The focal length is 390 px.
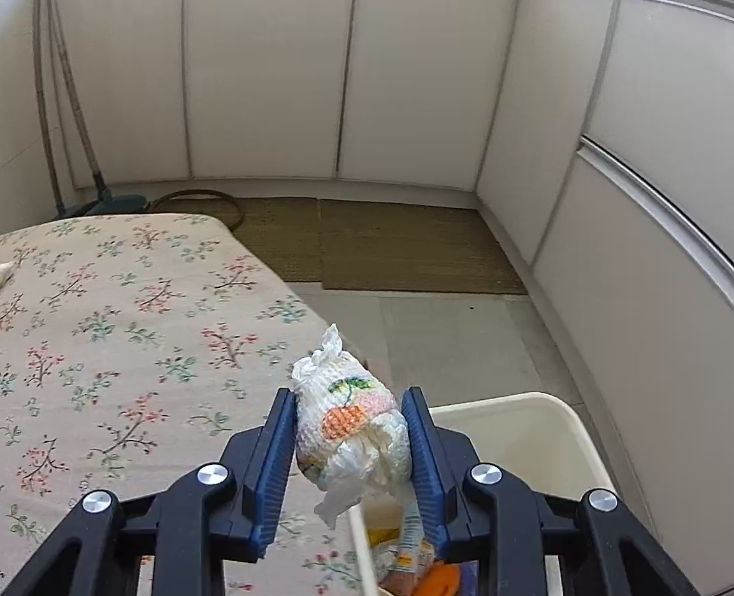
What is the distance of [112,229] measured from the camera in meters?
0.437

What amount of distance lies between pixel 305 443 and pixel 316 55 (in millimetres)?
933

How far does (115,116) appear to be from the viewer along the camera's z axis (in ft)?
2.611

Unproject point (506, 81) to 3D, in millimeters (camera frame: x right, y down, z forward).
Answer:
(361, -555, 852)

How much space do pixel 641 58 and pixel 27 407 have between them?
889mm

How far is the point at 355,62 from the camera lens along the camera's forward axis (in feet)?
2.691

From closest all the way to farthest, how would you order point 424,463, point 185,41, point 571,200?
point 424,463
point 571,200
point 185,41

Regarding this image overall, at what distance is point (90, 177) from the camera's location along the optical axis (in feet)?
2.929

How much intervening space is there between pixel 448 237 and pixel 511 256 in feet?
0.588

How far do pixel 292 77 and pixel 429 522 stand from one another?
3.179ft

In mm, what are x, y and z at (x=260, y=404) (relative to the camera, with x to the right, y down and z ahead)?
(-85, 86, 299)

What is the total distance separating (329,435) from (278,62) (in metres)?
0.938

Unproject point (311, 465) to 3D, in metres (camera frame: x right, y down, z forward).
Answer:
(-0.015, 0.045, 0.098)

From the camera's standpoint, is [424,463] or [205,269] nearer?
[424,463]

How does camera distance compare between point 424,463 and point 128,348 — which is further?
point 128,348

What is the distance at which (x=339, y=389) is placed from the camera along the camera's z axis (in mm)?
109

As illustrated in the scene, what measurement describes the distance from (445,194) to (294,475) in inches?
39.29

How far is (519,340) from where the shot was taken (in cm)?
77.1

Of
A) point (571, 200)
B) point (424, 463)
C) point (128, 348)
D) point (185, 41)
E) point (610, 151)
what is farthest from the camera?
point (185, 41)

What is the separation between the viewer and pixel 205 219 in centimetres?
49.2

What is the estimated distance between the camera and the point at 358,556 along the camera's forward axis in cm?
21.5

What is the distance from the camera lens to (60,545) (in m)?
0.043

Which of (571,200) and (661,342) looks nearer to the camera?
(661,342)
